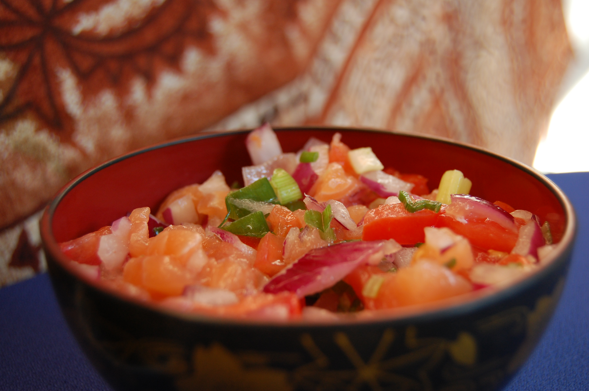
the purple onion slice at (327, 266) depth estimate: 15.4 centimetres.
